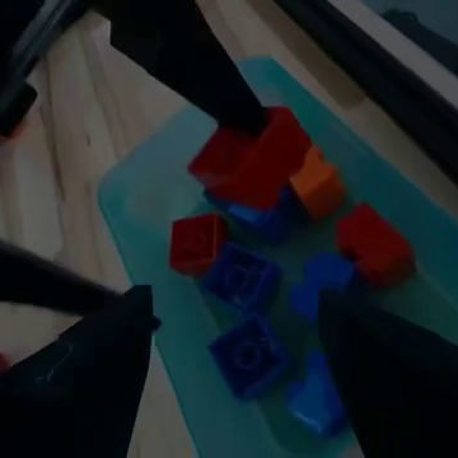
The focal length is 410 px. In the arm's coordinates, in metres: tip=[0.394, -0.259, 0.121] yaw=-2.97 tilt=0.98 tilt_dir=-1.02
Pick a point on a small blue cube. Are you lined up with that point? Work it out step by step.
Small blue cube: pixel (313, 400)
Spot straight below the gripper: (341, 377)
Error right in the picture ≈ -0.007 m
Error up in the picture ≈ -0.014 m
Picture right, in the arm's axes = (cos(yaw), sin(yaw)) = (cos(-2.97), sin(-2.97)) = (-0.985, -0.171)
Picture up, in the arm's axes = (-sin(yaw), cos(yaw)) = (0.171, -0.985)
Move = error right · picture right + error up · picture up = -0.007 · (-0.985, -0.171) + (-0.014) · (0.171, -0.985) = (0.005, 0.015) m
Goal = tip + move = (0.394, -0.259) + (0.005, 0.015) = (0.399, -0.244) m
Distance to move = √(0.005² + 0.015²) = 0.016 m
Lined up (within 0.02 m)? 0.016 < 0.02, so yes
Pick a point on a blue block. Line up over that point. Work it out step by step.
Blue block: pixel (248, 351)
Spot straight below the gripper: (341, 377)
Error right in the picture ≈ -0.039 m
Error up in the picture ≈ 0.013 m
Picture right, in the arm's axes = (cos(yaw), sin(yaw)) = (cos(-2.97), sin(-2.97)) = (-0.985, -0.171)
Picture up, in the arm's axes = (-sin(yaw), cos(yaw)) = (0.171, -0.985)
Move = error right · picture right + error up · picture up = -0.039 · (-0.985, -0.171) + 0.013 · (0.171, -0.985) = (0.041, -0.006) m
Goal = tip + move = (0.394, -0.259) + (0.041, -0.006) = (0.435, -0.265) m
Distance to move = √(0.041² + (-0.006)²) = 0.041 m
Lined up before the move (within 0.02 m)? 0.041 ≥ 0.02, so no
